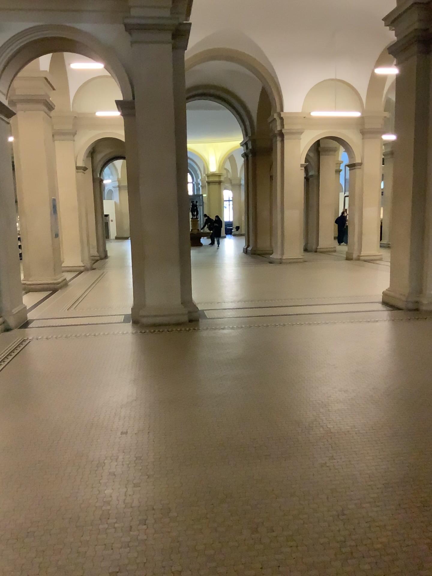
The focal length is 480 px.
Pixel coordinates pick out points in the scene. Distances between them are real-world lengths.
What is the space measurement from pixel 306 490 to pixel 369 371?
2133 mm

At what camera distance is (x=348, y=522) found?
240 cm

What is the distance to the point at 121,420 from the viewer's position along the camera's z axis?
3.63 meters

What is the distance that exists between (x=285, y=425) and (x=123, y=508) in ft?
4.58

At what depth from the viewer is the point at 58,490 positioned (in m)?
2.72

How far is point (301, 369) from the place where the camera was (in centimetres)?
468

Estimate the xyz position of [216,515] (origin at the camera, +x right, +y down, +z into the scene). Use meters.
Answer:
(0.00, 1.21, 2.48)

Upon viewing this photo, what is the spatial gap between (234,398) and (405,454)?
144 cm

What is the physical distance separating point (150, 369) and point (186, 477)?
79.2 inches

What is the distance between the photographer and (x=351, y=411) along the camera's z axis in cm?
369

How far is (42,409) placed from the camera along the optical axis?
386 centimetres

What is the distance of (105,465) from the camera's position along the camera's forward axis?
117 inches

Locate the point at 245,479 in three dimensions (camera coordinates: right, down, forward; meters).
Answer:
(0.18, 1.16, 2.80)

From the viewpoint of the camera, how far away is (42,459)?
309 centimetres

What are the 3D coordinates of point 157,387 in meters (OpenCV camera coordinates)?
(-0.52, 0.95, 4.30)

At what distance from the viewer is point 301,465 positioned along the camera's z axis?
293cm
